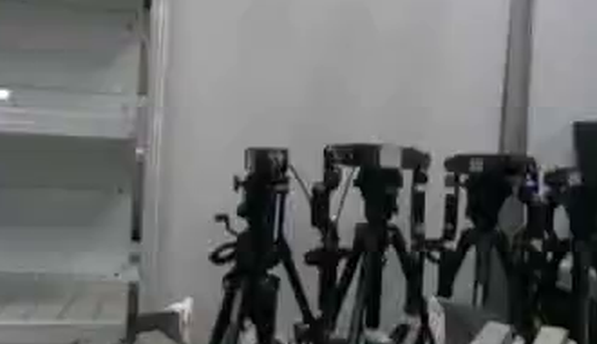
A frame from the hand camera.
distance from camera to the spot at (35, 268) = 1.38 m.
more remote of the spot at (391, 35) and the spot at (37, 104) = The spot at (391, 35).
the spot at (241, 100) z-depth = 1.69 m.
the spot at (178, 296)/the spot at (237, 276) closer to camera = The spot at (237, 276).
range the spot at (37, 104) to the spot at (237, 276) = 0.65 m.
